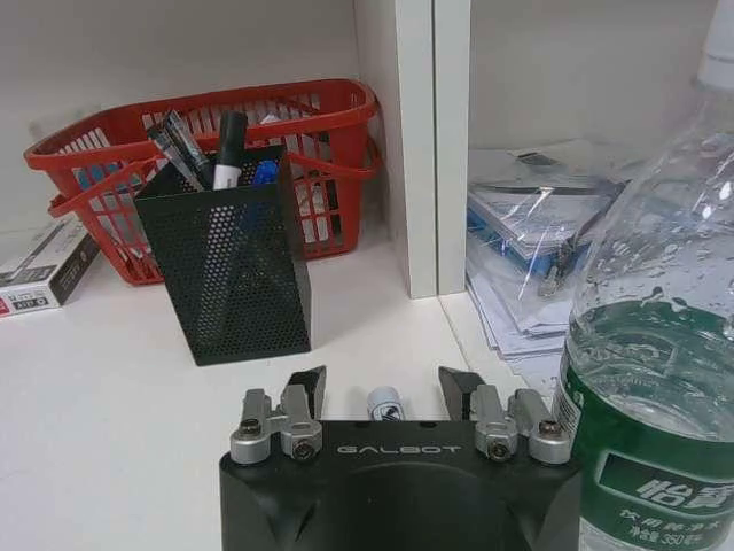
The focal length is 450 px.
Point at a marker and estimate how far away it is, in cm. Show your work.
Position in the image: (383, 403)
Edge pixels: (367, 403), (400, 403)
Apparent span = 400 - 367 = 33 px
True span ≈ 1.6 cm
Depth = focal length * true span / apparent span = 450 * 1.6 / 33 = 21.8 cm
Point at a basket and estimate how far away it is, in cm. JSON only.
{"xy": [327, 121], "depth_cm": 29.6}
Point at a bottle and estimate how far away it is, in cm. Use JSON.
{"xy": [654, 379], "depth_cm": 11.2}
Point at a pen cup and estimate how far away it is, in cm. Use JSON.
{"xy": [235, 262], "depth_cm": 23.8}
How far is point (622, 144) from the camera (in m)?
0.50
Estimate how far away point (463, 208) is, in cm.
27.9
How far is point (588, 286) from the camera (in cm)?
12.6
